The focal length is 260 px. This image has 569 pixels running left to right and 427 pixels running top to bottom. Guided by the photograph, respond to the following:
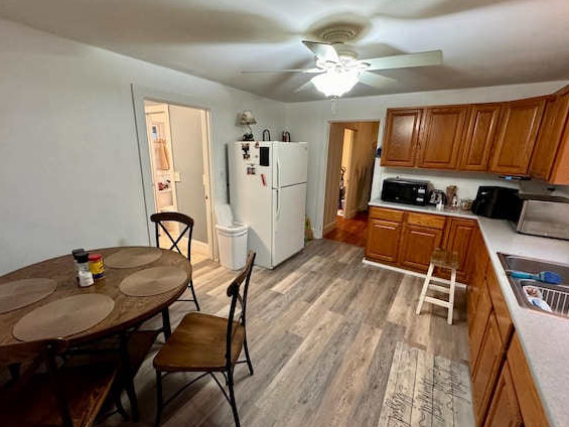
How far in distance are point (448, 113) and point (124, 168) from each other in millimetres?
3562

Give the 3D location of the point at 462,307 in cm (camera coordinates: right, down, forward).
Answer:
(190, 101, 271)

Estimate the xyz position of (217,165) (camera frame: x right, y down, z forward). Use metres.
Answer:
(-0.89, -0.62, 3.37)

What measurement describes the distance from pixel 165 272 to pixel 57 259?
32.7 inches

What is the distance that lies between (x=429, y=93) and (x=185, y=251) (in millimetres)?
3990

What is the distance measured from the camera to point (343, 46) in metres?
1.73

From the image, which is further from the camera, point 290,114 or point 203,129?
point 290,114

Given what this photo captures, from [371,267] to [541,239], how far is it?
179 centimetres

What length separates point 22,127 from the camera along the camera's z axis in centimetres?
181

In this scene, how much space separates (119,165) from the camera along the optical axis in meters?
2.38

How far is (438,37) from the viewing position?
1736 millimetres

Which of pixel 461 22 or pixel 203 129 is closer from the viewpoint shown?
pixel 461 22

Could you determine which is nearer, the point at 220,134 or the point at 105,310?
the point at 105,310

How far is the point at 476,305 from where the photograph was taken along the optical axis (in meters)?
2.06

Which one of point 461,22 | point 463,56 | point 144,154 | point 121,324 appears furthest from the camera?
point 144,154

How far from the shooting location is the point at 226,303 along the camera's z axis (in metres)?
2.63

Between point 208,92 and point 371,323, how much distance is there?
3.10m

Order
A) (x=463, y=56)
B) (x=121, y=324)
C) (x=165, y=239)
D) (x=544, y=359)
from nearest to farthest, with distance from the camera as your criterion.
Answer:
(x=544, y=359), (x=121, y=324), (x=463, y=56), (x=165, y=239)

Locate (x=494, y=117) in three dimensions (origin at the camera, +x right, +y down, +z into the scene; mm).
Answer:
(2278, -1038, 2819)

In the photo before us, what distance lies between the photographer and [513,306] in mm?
1168

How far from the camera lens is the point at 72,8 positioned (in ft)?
4.96

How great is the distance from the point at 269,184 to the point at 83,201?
1.84 meters

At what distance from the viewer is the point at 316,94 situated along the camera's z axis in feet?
11.9
